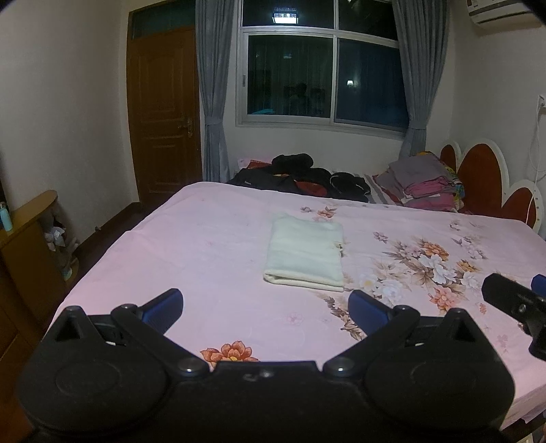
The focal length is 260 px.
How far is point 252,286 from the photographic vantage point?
0.56m

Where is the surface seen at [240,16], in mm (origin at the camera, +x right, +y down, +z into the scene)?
(-247, -1945, 1671)

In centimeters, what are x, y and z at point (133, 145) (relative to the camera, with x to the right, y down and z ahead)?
(-140.4, -90.1, 230.3)

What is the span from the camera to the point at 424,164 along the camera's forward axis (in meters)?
1.74

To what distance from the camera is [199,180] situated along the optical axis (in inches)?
93.04

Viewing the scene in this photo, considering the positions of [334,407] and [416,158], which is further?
[416,158]

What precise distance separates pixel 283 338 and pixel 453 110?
2568 millimetres

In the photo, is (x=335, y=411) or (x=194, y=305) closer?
(x=335, y=411)

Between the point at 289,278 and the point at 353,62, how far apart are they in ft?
7.09

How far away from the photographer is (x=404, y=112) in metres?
1.95

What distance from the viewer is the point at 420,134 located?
75.54 inches

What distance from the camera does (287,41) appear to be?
70.84 inches

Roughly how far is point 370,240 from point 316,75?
1863 millimetres

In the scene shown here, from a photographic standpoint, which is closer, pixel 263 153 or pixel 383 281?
pixel 383 281

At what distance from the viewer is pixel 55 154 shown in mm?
1438

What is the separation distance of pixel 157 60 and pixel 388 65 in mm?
2155

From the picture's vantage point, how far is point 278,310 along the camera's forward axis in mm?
502
